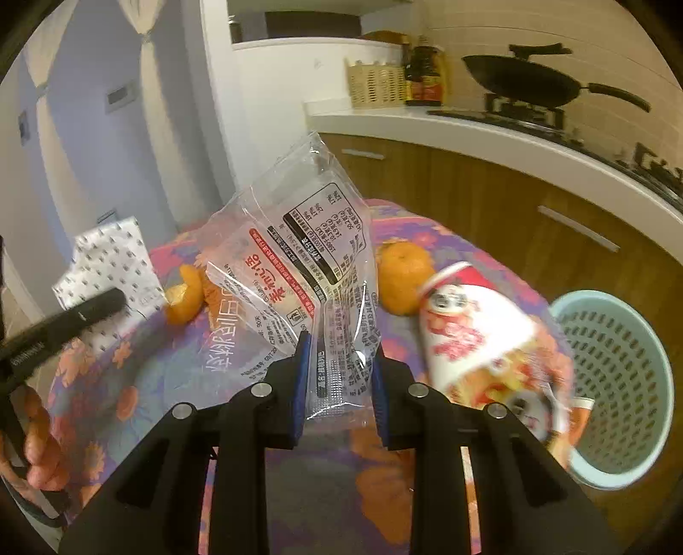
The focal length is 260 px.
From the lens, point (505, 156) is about 30.0 cm away.
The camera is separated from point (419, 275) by 18.9 cm.
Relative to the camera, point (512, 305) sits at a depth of 15.7 cm.
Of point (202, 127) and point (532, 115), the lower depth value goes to point (532, 115).
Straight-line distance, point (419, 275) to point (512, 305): 7.4 cm.
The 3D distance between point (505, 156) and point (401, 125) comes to 21.0 cm.
